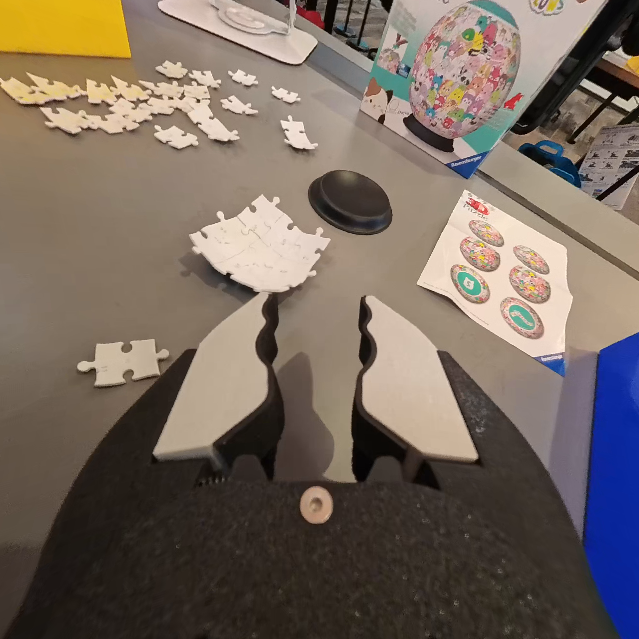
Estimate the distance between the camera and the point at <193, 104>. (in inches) about 11.6 in
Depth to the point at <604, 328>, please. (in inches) about 11.0 in
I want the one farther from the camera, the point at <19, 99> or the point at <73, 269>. the point at <19, 99>
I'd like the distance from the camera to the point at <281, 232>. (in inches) about 8.7 in
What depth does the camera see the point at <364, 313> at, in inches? about 4.8 in
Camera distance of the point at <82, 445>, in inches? about 5.1 in
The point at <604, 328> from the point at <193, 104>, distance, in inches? about 19.7 in
